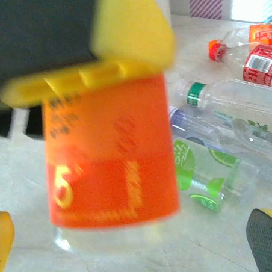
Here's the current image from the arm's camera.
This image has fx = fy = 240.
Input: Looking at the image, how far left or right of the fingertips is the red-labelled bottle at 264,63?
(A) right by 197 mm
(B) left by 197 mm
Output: (A)
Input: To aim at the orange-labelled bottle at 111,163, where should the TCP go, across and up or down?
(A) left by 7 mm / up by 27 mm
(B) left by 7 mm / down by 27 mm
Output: (A)
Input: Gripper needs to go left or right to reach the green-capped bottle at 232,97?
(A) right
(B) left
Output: (A)
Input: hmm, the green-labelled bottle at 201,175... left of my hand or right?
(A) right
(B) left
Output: (A)
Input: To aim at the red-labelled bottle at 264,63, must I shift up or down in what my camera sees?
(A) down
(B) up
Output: (B)
